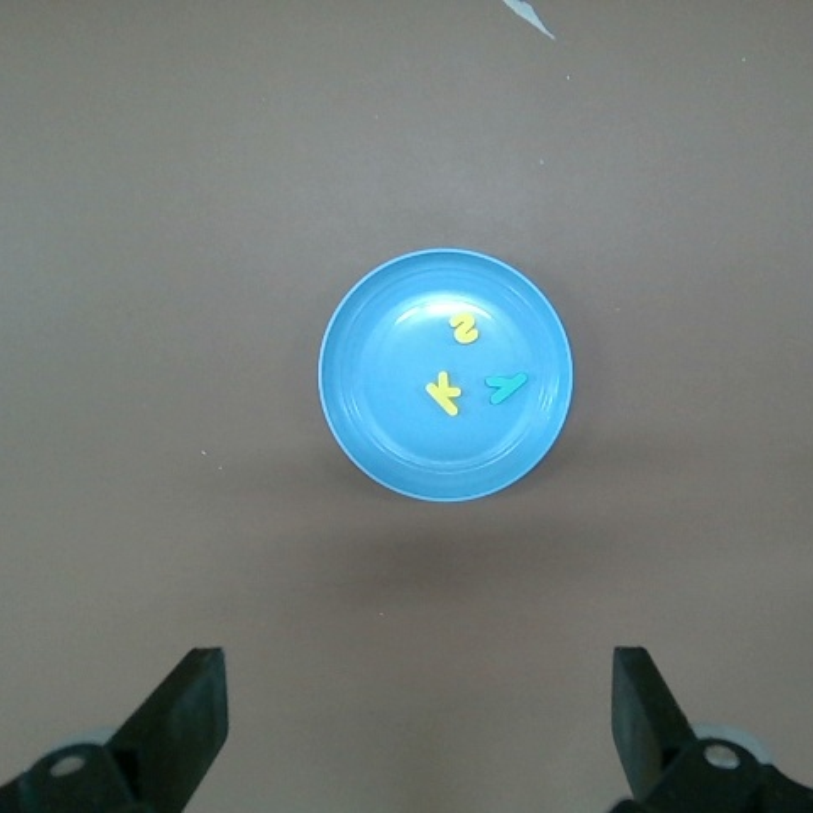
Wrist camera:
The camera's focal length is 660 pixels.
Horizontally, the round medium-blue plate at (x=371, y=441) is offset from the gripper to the left.
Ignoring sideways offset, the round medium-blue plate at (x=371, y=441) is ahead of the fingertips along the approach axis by 0.364 m.
